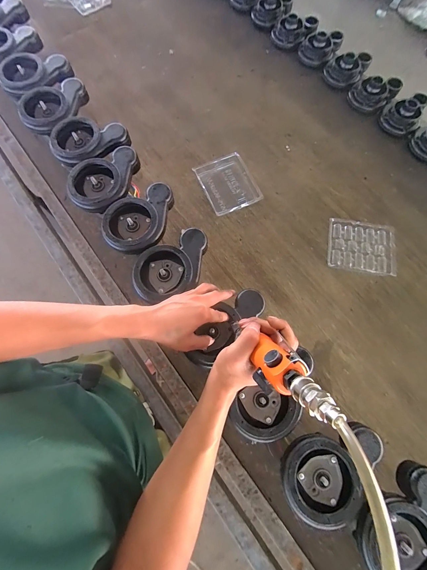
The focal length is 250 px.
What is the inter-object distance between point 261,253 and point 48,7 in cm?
125.0

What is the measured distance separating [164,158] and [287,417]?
76.8 centimetres

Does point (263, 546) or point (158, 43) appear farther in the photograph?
point (158, 43)

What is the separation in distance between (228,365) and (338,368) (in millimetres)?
423

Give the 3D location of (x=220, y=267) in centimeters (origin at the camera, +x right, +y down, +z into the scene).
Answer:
(1.8, -4.7, 67.0)

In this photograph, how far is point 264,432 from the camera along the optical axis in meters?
0.391

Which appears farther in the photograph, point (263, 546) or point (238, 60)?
point (238, 60)

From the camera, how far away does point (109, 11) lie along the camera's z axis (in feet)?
3.217

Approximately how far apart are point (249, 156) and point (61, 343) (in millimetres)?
736

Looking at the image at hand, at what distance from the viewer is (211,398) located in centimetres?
33.0

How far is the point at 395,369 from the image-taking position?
59.4 cm

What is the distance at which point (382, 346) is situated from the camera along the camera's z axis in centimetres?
60.7

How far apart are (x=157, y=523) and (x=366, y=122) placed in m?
1.147

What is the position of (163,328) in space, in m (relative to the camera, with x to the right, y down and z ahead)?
(-0.072, 0.062, 0.353)

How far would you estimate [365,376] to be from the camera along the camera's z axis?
0.593m

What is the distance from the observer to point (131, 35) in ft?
2.980

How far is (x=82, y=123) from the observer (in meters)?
0.573

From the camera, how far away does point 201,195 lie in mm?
740

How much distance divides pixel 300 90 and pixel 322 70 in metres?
0.157

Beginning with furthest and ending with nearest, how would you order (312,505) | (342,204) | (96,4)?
1. (96,4)
2. (342,204)
3. (312,505)

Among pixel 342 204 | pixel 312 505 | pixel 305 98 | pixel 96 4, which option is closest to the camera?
pixel 312 505

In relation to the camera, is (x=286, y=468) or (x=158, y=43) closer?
(x=286, y=468)

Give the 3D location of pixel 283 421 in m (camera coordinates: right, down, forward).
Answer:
(0.113, 0.219, 0.395)
